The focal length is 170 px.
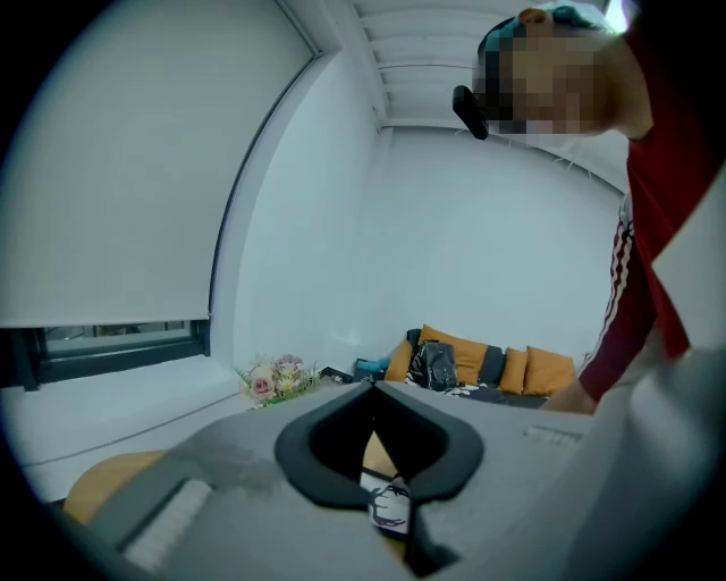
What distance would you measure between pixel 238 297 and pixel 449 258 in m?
1.43

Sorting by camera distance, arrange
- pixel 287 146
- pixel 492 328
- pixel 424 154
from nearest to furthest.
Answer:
pixel 287 146
pixel 492 328
pixel 424 154

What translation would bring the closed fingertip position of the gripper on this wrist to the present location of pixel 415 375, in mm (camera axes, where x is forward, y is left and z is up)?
(881, -307, -466)

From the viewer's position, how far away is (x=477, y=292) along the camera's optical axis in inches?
48.84

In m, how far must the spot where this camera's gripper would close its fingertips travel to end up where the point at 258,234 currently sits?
0.78

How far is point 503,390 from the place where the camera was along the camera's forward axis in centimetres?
92.7

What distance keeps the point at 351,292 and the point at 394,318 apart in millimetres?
447

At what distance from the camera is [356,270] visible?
152.8 centimetres

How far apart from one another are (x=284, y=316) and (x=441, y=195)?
155.3 centimetres

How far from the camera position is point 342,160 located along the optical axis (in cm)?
104.1

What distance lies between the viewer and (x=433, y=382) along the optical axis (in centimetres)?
86.0

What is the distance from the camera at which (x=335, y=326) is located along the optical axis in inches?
60.11

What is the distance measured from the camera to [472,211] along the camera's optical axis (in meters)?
1.24

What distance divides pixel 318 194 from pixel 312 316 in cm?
79.9

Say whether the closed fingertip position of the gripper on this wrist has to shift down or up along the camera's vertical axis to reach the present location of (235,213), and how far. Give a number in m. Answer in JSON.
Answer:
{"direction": "up", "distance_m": 0.416}

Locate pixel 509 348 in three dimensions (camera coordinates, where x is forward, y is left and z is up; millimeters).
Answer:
(1052, -1110, -435)

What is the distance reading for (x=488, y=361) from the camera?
1.07 meters

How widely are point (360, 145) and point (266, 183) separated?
105.1cm

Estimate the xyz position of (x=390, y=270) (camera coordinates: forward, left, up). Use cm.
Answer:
(144.1, -21.6, 18.6)

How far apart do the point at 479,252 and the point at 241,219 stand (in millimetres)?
1599

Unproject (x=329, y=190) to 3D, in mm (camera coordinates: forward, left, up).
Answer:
(1016, 236, 675)

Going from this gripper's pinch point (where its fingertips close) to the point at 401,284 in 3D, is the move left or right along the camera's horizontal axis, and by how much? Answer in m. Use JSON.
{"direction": "right", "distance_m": 0.290}

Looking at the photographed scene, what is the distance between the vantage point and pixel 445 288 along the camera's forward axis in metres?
1.31

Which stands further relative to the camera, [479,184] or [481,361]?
[479,184]

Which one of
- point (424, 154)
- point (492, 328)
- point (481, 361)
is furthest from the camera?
point (424, 154)

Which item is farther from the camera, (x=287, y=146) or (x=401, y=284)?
(x=401, y=284)
